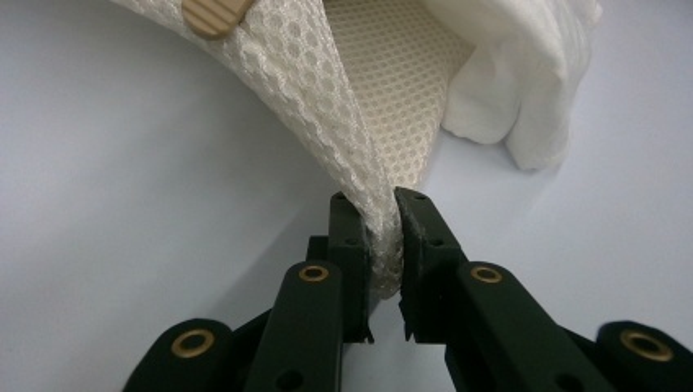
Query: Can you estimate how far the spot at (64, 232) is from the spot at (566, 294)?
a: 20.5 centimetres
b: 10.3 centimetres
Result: a
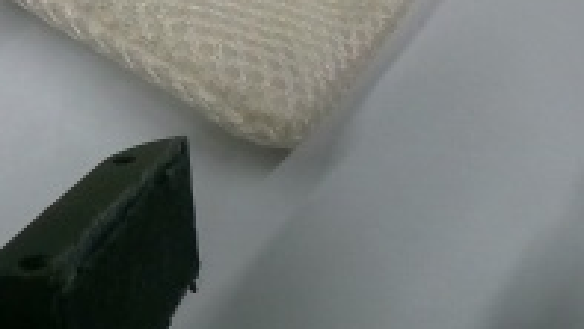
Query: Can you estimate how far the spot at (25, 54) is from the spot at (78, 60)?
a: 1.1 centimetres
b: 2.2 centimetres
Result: a
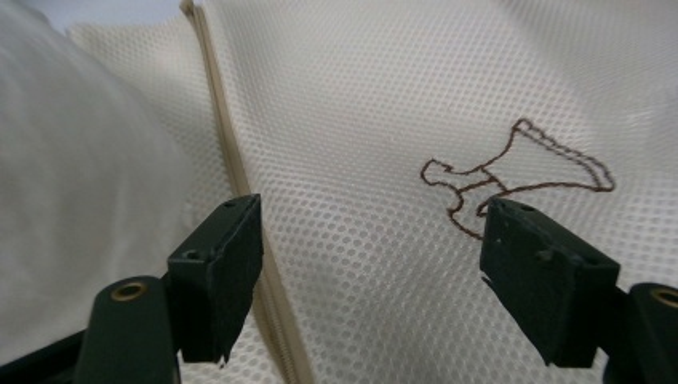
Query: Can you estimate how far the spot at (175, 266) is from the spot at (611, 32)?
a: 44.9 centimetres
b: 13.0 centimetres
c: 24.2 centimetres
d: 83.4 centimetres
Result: c
